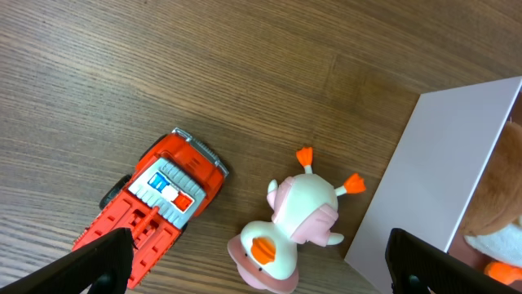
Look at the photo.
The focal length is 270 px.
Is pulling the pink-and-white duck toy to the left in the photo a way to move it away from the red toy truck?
no
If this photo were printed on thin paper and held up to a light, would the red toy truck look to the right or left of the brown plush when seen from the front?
left
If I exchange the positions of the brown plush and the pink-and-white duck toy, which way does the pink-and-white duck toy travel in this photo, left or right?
right
